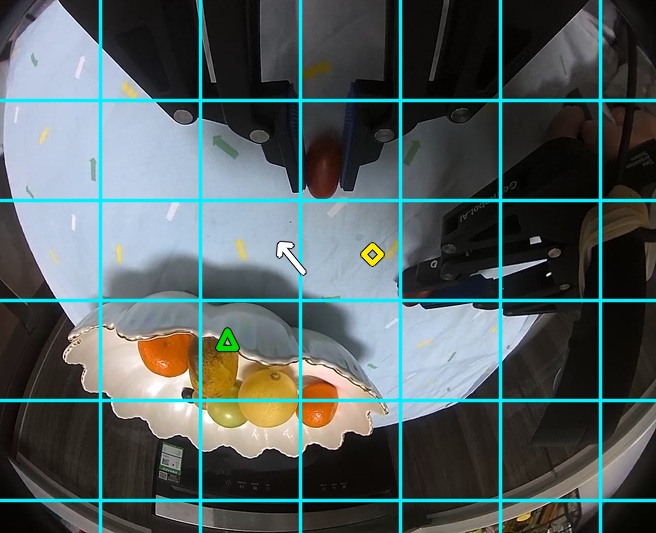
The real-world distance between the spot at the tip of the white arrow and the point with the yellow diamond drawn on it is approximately 2.3 inches.
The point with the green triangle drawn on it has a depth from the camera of 3.9 inches.
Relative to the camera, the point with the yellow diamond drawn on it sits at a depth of 6.2 inches.
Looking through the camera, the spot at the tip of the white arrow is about 5.8 inches away.
